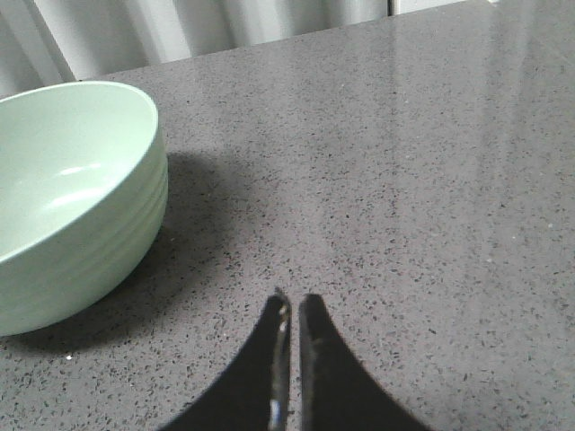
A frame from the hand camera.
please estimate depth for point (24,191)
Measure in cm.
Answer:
34.3 cm
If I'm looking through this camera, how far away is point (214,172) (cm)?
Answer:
38.2 cm
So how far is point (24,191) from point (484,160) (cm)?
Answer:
35.2 cm
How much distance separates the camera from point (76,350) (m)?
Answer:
0.266 m
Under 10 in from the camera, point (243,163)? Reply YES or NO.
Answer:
NO
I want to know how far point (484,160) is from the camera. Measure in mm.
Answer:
332 mm
